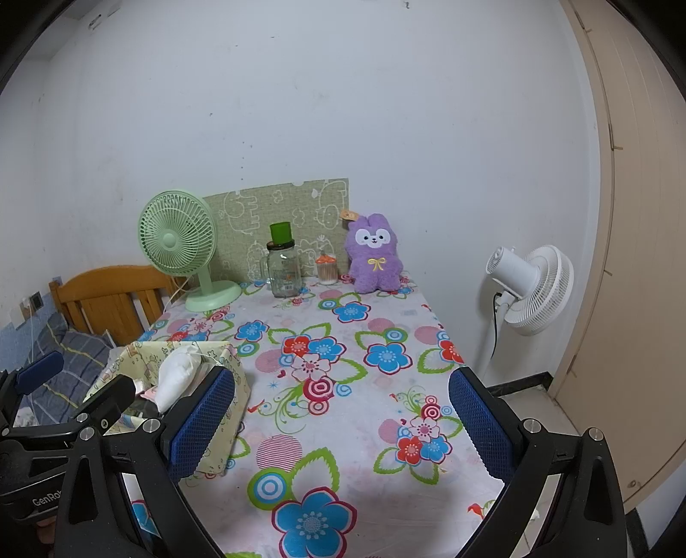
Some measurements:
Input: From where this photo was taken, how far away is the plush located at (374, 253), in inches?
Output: 25.6 inches
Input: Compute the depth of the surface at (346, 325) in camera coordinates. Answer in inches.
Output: 21.0 inches
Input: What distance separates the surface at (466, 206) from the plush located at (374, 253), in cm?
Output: 35.4 centimeters
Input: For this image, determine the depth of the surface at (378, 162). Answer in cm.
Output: 66.5 centimeters
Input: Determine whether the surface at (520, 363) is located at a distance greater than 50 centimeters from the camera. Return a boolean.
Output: true
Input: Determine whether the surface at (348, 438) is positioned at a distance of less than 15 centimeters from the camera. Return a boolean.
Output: false
